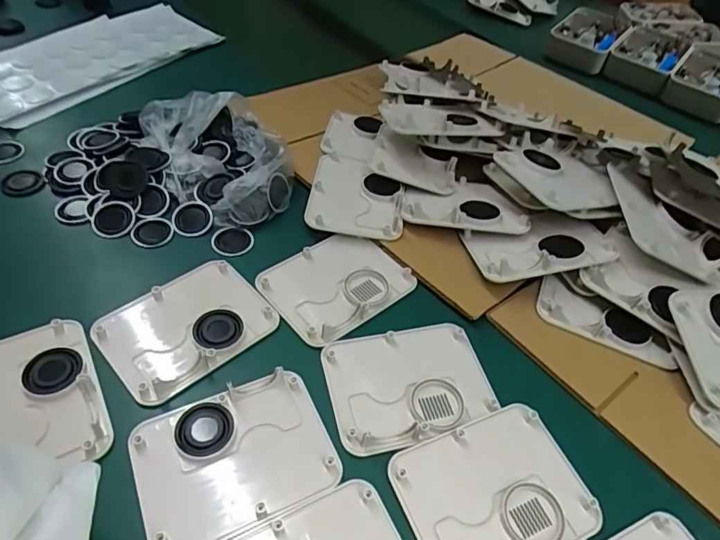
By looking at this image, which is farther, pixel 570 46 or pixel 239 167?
pixel 570 46

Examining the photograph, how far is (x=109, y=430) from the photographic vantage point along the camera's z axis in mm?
348

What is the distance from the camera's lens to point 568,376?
41.3 centimetres

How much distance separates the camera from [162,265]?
470 millimetres

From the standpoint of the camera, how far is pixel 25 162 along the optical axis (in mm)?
544

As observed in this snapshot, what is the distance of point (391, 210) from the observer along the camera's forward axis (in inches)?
20.26

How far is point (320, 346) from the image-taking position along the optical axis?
1.367 feet

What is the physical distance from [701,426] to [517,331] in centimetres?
15.2

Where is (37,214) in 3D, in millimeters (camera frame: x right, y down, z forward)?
(-321, -55, 502)

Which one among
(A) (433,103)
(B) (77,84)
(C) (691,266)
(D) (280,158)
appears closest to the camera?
(C) (691,266)

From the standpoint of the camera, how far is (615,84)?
80.0cm

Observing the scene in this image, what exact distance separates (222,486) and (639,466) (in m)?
0.30

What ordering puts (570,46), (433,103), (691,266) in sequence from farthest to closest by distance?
(570,46), (433,103), (691,266)

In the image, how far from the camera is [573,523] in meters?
0.34

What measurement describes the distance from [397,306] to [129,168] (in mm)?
318

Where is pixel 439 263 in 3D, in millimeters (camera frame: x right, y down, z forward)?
(77, -6, 493)

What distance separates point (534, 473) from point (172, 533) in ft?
0.80

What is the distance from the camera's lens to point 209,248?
0.49 m

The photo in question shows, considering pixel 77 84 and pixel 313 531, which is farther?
pixel 77 84

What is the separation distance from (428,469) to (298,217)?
0.27m

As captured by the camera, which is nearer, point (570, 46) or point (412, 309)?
point (412, 309)

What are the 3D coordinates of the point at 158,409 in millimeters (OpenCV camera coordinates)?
(-145, 101, 365)

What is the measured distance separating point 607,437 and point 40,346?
0.44 metres
